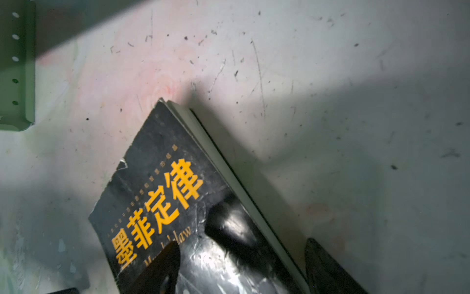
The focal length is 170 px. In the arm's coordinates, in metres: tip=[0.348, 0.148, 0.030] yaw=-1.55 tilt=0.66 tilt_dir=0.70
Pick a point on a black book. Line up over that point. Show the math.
Black book: pixel (173, 195)
Where the gripper would land: (237, 248)
Offset right in the image ≈ -0.043 m
Offset up in the image ≈ 0.026 m
Image right, in the arm's axes = (cos(yaw), sin(yaw)) = (cos(-1.55), sin(-1.55)) = (0.021, -1.000)
Image up, in the arm's axes = (-sin(yaw), cos(yaw)) = (1.000, 0.021)
Move = offset right * image right + offset up * image up = -0.043 * (0.021, -1.000) + 0.026 * (1.000, 0.021) = (0.025, 0.044) m
New position = tip + move = (0.348, 0.148) + (0.025, 0.044) = (0.373, 0.192) m
Distance to move = sqrt(0.025^2 + 0.044^2) = 0.051 m
Lined up before moving (within 0.02 m)? 0.051 >= 0.02, so no
